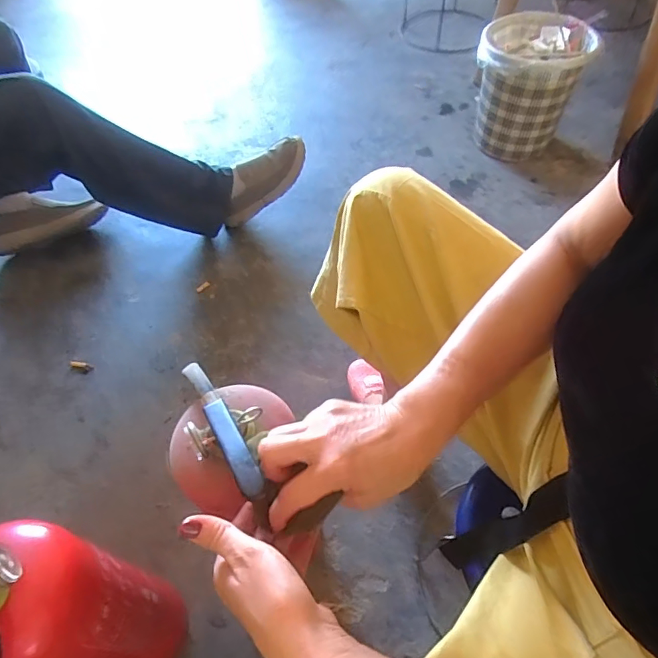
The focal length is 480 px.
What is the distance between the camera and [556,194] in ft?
3.857

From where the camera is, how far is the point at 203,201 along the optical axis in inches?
44.06

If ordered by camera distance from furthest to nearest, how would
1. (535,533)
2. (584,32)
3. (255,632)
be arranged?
(584,32), (535,533), (255,632)

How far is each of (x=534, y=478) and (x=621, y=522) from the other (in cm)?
21.0

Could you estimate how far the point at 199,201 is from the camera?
1.116 metres

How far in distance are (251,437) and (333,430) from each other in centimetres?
10.1

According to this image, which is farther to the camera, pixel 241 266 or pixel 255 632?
pixel 241 266

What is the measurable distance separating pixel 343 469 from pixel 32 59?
7.153 feet

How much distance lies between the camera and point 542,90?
1.107 meters

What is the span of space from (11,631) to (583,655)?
43.3 centimetres

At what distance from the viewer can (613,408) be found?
0.813ft

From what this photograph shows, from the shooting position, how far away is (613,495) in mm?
237

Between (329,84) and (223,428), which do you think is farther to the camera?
(329,84)

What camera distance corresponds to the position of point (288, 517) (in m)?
0.375

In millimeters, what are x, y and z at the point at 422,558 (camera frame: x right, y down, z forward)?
(147, 360, 746)

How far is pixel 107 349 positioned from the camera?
100.4 centimetres

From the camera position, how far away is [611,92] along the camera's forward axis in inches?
53.89

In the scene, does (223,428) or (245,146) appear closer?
(223,428)

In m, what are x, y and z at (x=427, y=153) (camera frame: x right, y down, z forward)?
(0.274, -0.488, 1.327)

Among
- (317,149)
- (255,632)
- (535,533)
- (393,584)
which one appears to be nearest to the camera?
(255,632)

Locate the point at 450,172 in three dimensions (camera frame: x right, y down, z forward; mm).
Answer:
(327, -420, 1282)

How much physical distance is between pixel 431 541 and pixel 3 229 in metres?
1.134

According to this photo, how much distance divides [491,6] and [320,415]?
175.6 cm
